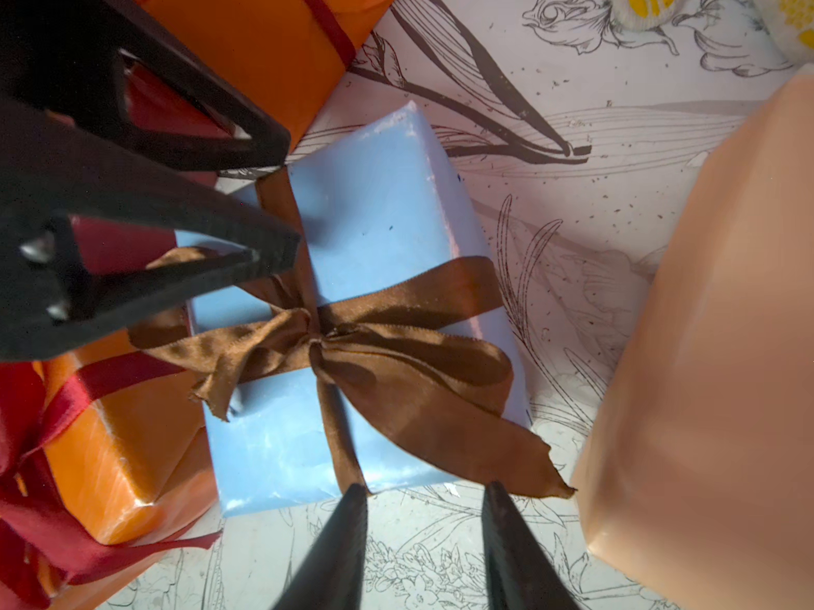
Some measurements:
The TCP reaches the blue box seen at 381,216 after a tool-frame translation of 2 centimeters left, 6 centimeters up and 7 centimeters forward.
The TCP must translate sideways to align with the brown ribbon seen at 321,334, by 4 centimeters left.
Along the gripper's pointing direction, the brown ribbon seen at 321,334 lies ahead of the fingertips by 5 centimeters.
In the wrist camera frame, the gripper points at the brown ribbon seen at 321,334 by going up.
